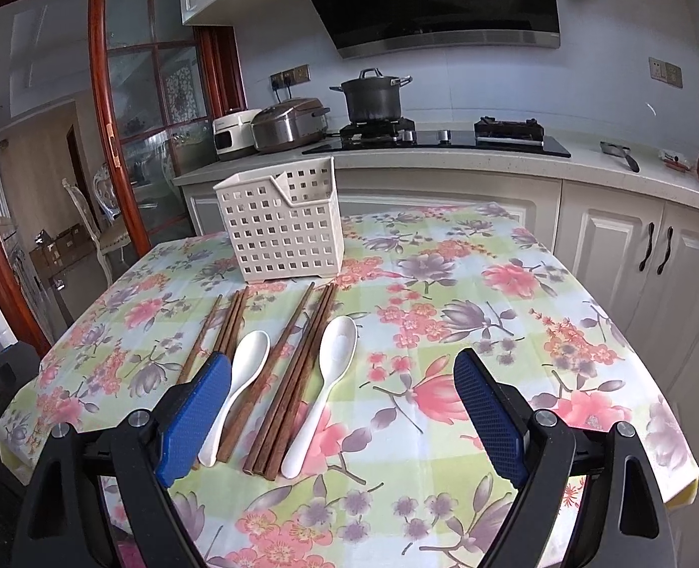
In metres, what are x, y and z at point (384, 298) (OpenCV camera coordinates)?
(0.041, 0.017, 0.362)

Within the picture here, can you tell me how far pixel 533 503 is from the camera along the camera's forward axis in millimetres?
43

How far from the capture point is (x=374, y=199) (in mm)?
840

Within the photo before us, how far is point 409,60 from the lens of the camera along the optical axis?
3.372 ft

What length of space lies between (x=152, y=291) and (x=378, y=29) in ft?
3.847

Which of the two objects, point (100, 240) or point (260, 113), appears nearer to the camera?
point (260, 113)

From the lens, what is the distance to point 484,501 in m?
0.151

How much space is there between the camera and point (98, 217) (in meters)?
3.528

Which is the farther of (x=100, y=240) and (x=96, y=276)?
(x=96, y=276)

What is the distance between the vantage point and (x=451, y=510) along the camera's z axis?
151 millimetres

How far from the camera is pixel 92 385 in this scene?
0.269 meters

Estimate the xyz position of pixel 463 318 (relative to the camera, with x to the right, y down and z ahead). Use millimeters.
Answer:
(120, 37, 311)

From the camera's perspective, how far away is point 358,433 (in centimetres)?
21.5

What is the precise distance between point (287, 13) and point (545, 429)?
1.782 m

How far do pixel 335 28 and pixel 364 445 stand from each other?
1.356 meters

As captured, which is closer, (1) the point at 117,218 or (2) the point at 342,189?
(2) the point at 342,189

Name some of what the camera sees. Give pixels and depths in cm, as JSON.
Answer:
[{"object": "white perforated utensil basket", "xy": [286, 228], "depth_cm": 38.3}, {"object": "floral tablecloth", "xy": [492, 293], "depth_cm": 33.7}]

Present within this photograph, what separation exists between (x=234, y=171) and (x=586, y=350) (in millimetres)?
1138
